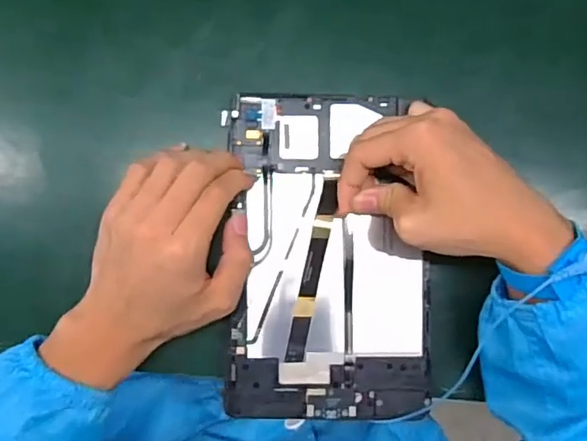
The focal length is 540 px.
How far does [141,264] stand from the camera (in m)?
0.340

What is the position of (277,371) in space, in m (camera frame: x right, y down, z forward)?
(-0.012, 0.113, 0.402)

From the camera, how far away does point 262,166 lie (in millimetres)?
404

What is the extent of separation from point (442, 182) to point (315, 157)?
10.9 centimetres

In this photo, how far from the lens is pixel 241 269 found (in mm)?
379

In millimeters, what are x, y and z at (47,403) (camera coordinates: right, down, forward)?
(-157, 117, 344)

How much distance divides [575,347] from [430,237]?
11.3 cm

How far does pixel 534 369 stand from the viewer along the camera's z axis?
354 millimetres

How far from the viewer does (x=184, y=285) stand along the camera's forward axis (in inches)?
13.86

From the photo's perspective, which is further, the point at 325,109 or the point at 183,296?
the point at 325,109

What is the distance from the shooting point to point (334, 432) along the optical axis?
0.440 m

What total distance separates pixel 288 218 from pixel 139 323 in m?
0.130

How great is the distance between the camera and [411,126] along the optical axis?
341 mm

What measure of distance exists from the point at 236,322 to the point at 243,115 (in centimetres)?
15.6

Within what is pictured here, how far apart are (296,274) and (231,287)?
0.054m

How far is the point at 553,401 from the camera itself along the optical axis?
13.87 inches

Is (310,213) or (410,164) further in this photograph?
(310,213)

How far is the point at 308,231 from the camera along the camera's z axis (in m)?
0.405

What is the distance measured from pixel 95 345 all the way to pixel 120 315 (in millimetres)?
25

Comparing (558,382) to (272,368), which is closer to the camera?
(558,382)

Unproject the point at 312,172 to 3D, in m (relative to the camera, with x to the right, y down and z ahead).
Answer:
(0.015, -0.036, 0.409)
